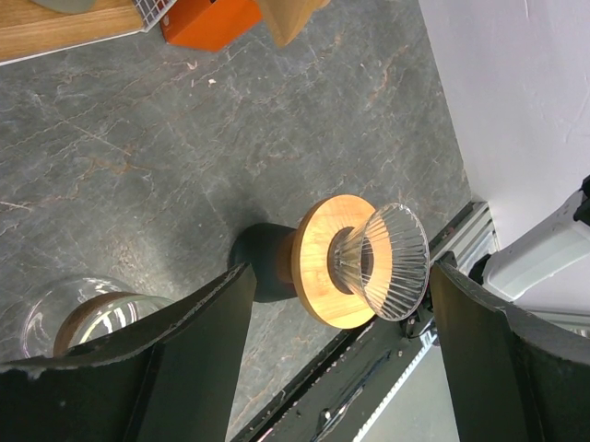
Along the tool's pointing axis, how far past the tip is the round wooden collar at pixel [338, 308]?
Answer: 8.1 cm
